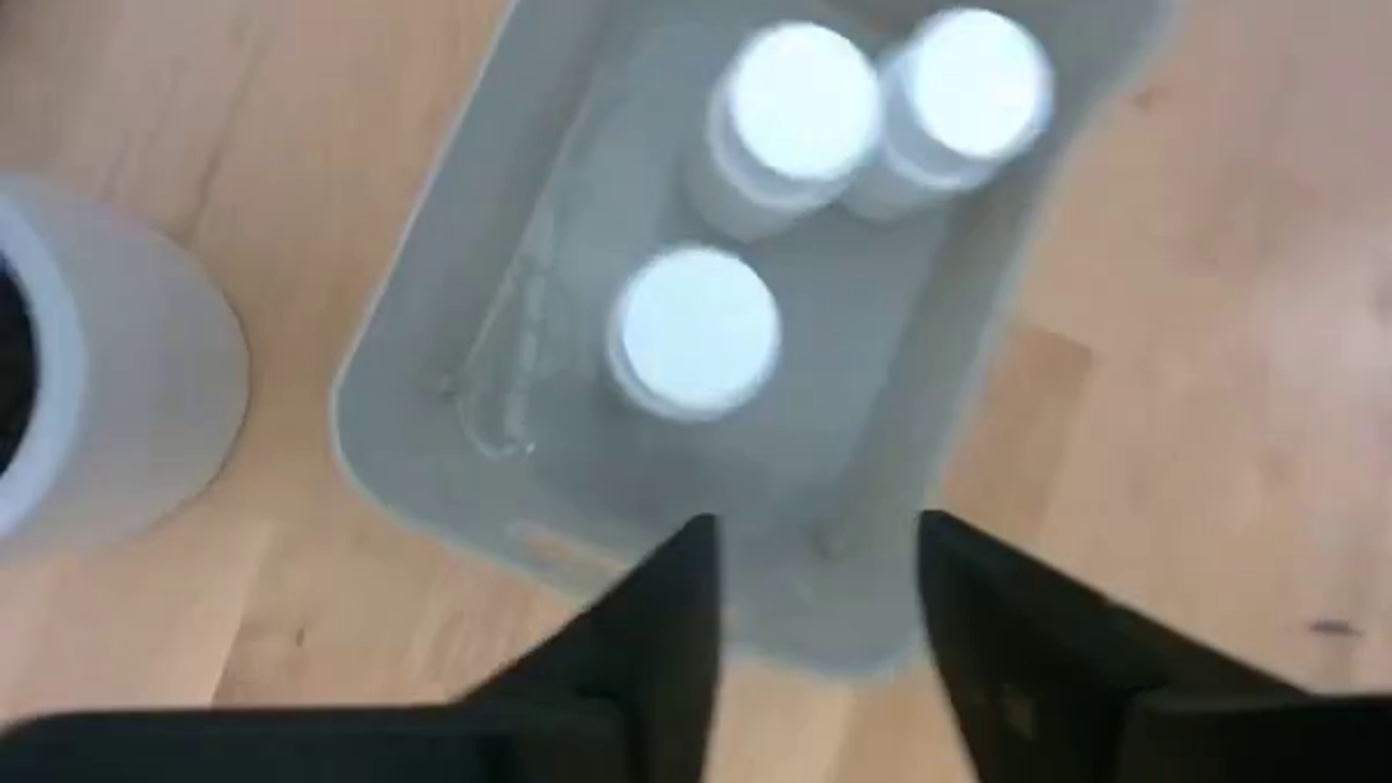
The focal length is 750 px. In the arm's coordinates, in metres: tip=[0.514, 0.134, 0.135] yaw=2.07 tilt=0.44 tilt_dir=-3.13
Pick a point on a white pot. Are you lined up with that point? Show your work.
White pot: pixel (95, 386)
Where the gripper would land: (688, 482)
Offset right in the image ≈ -0.127 m
Offset up in the image ≈ 0.025 m
Image right, in the arm's axes = (cos(yaw), sin(yaw)) = (cos(2.07), sin(2.07)) = (-0.479, 0.878)
Image up, in the arm's axes = (-sin(yaw), cos(yaw)) = (-0.878, -0.479)
Move = offset right · image right + offset up · image up = -0.127 · (-0.479, 0.878) + 0.025 · (-0.878, -0.479) = (0.039, -0.123) m
Target = tip + move = (0.514, 0.134) + (0.039, -0.123) = (0.553, 0.011) m
Length of the move = √(0.039² + (-0.123)²) = 0.129 m
Lined up (within 0.02 m)? 0.129 ≥ 0.02, so no
